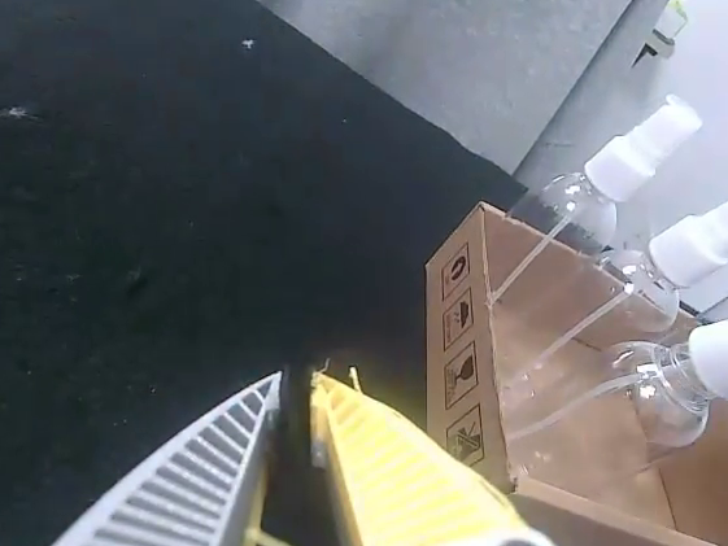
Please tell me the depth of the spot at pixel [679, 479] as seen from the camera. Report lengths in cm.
That's 32.4 centimetres.
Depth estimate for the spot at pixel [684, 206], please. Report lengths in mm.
The spot at pixel [684, 206] sits about 1450 millimetres away.
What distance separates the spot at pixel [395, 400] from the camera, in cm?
Roughly 27.0 centimetres.
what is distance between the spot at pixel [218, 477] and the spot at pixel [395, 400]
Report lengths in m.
Estimated: 0.179 metres.
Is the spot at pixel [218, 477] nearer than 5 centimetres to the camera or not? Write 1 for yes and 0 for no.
0
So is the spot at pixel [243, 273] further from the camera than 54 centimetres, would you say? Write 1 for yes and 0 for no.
0
